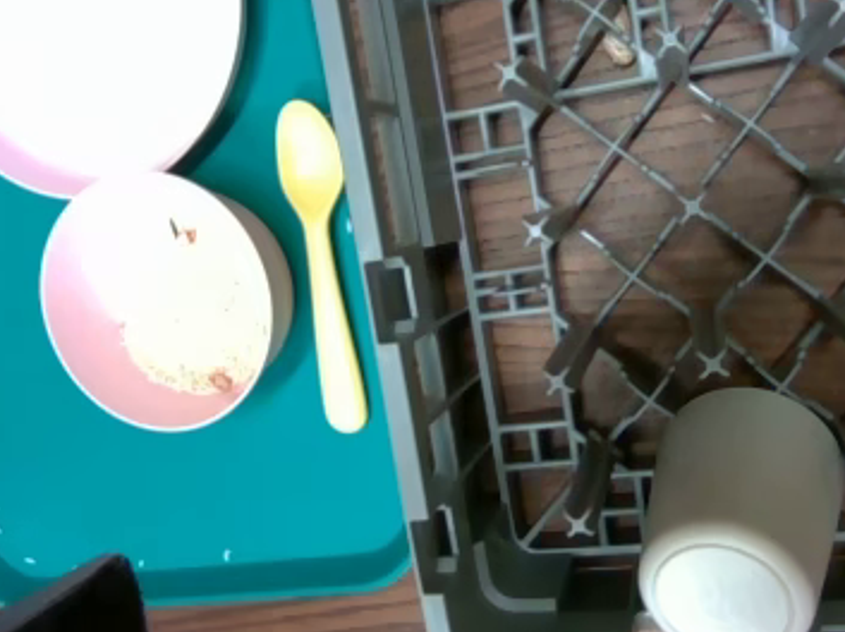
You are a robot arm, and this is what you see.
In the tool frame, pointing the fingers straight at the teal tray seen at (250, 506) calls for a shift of 5.2 inches to the left and 7.6 inches down.
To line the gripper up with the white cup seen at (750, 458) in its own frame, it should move 3.5 inches to the right and 3.5 inches down.
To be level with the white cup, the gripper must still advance 6.2 inches.
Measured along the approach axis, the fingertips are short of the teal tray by 10.3 inches.
